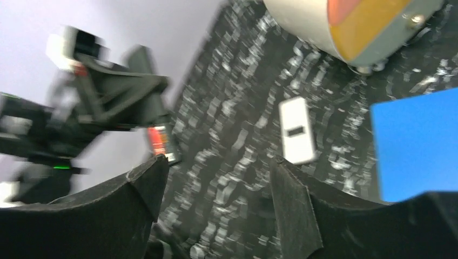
How close are the fingertips to the white remote at (300,154), distance-wise?
(A) 0.159 m (B) 0.313 m (C) 0.081 m
-> B
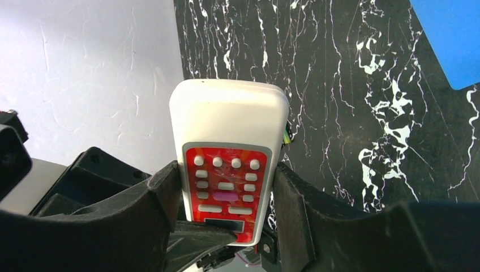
How close are the fingertips to the remote control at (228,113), distance-wise?
(A) 0.050 m (B) 0.084 m
-> A
